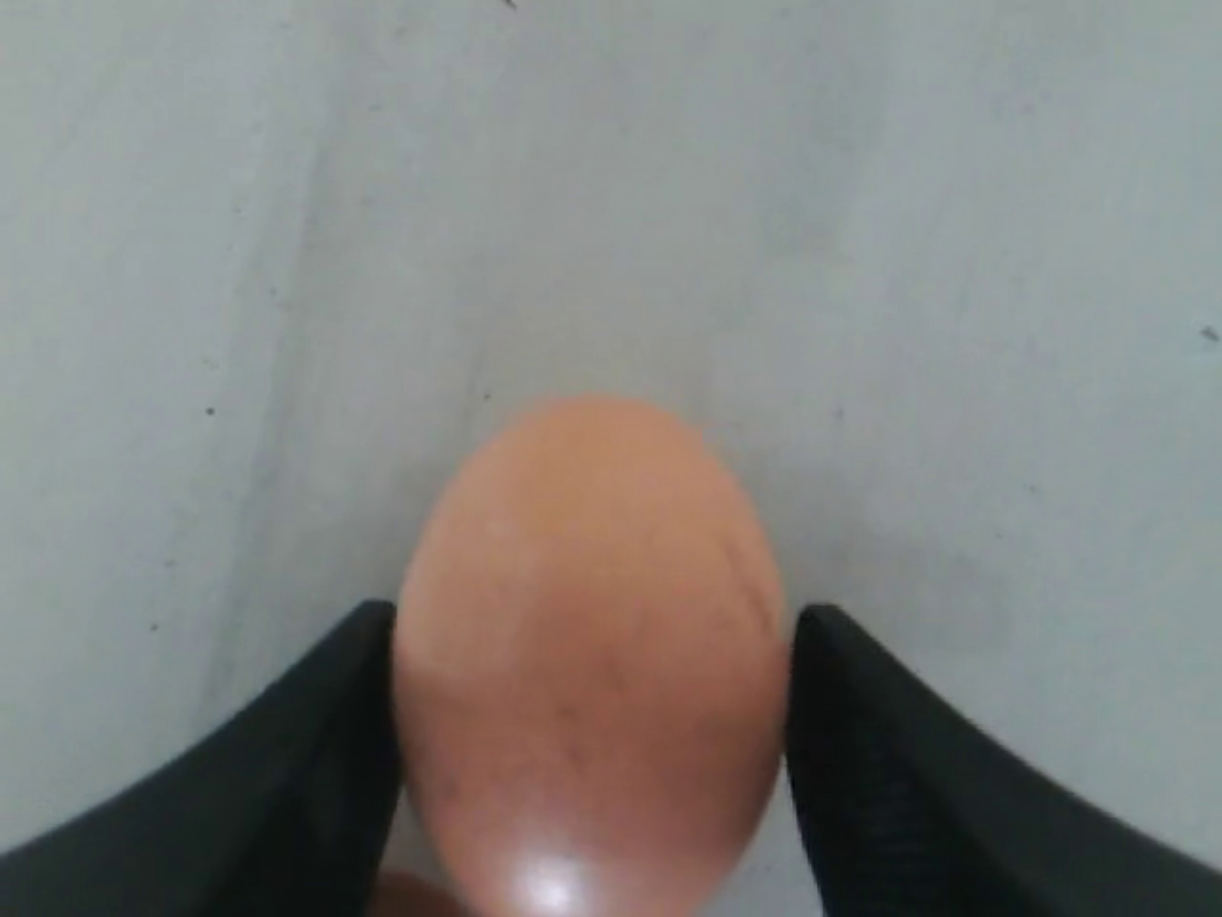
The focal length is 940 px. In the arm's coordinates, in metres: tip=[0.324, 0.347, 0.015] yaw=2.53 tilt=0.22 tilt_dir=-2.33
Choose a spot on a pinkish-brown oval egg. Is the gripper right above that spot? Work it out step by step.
Pinkish-brown oval egg: pixel (589, 633)
Where the gripper would land: (604, 671)
Gap right in the picture: about -0.003 m
Gap up in the picture: about 0.014 m
Picture right, in the arm's axes = (cos(yaw), sin(yaw)) = (cos(2.53), sin(2.53)) = (-0.819, 0.574)
Picture up, in the arm's axes = (-sin(yaw), cos(yaw)) = (-0.574, -0.819)
Move = gap right * picture right + gap up * picture up = -0.003 * (-0.819, 0.574) + 0.014 * (-0.574, -0.819) = (-0.006, -0.013) m
Goal = tip + move = (0.324, 0.347) + (-0.006, -0.013) = (0.318, 0.334) m
Length of the move = sqrt((-0.006)^2 + (-0.013)^2) = 0.014 m
Lined up (within 0.02 m)? 0.014 < 0.02, so yes
